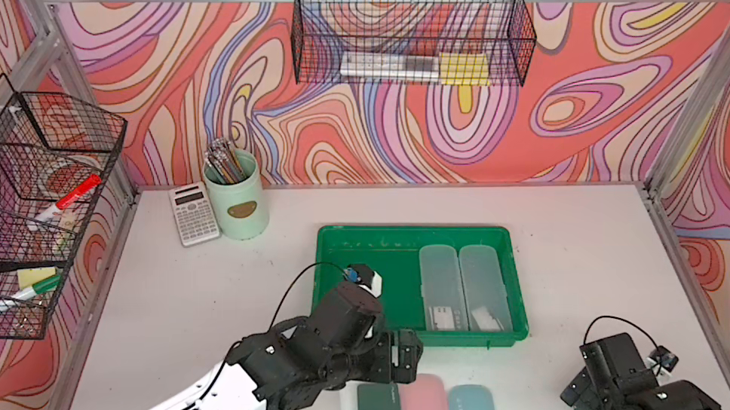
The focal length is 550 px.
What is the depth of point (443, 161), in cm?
122.4
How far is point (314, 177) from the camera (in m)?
1.25
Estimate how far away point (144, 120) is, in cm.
113.0
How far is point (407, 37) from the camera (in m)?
1.01
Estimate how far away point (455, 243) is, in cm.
111.2
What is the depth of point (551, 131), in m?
1.17
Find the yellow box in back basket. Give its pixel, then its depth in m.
(474, 69), 0.938 m
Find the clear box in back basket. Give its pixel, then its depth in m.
(381, 67), 0.835 m
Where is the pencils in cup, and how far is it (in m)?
(221, 157), 1.039 m
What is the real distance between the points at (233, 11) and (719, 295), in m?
1.05
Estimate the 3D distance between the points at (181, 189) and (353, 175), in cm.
38.1
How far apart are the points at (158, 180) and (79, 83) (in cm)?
28.3
